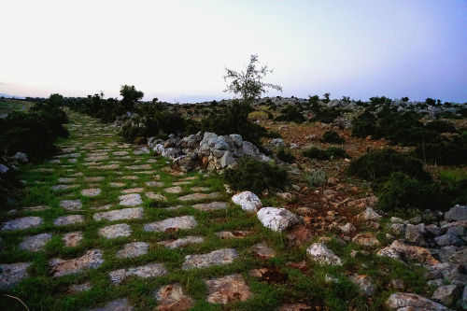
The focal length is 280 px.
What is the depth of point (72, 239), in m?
4.086
